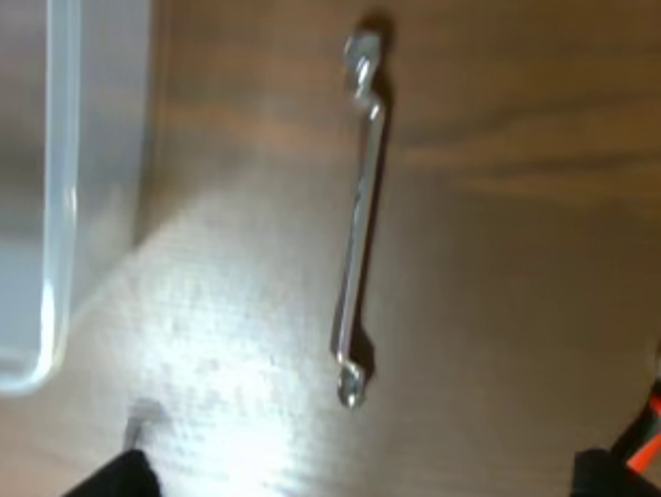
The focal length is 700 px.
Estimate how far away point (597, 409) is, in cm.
32.5
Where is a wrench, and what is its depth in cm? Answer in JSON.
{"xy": [363, 44], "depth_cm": 28.1}
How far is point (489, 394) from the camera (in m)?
0.328
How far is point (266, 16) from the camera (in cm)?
28.3
